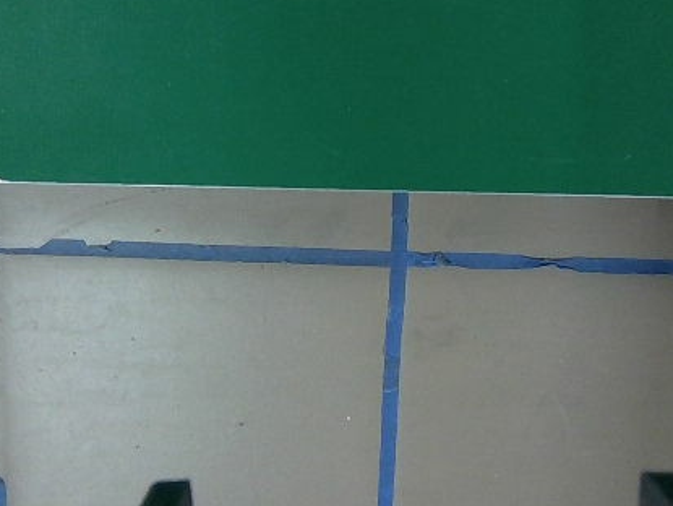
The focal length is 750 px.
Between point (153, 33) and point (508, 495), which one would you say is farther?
point (508, 495)

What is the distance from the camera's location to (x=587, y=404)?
0.483 metres

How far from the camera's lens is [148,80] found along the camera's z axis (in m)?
0.375

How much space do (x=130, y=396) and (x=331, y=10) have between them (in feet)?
0.889

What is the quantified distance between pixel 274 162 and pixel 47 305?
190 mm

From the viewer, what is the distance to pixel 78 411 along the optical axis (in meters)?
0.485

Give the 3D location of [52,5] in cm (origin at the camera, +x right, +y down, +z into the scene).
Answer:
(-14.0, -12.2, 37.0)

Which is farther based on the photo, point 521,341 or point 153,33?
point 521,341

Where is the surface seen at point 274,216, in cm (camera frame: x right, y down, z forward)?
(-3.8, -2.2, 46.0)

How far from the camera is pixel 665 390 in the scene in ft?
1.576

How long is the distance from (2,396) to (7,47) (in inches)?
8.90

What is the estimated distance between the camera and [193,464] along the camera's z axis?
0.492 meters

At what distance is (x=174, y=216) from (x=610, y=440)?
311 mm

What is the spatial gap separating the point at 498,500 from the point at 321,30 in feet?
1.048

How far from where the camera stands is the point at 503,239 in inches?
18.21

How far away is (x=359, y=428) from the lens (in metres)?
0.486

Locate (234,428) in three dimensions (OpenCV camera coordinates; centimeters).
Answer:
(-6.5, 11.2, 48.7)

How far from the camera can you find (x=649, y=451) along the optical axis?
1.602 ft

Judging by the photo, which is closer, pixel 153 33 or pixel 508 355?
pixel 153 33

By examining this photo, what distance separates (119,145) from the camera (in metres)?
0.379

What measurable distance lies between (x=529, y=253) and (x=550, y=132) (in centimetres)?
10.7
